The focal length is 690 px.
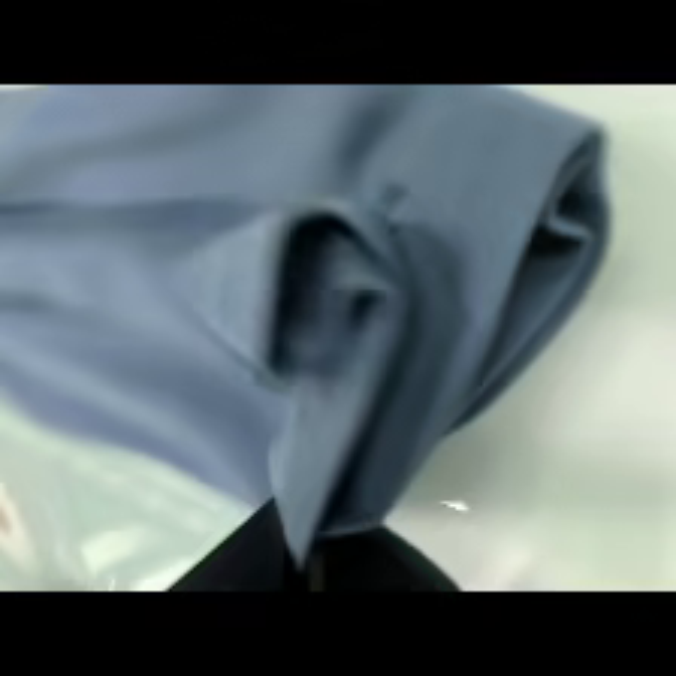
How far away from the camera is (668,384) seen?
14.9 centimetres

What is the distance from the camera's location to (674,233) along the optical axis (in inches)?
5.33

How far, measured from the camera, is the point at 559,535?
19.1cm

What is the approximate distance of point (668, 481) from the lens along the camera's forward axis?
0.161 metres

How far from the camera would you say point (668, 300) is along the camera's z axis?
0.464 feet
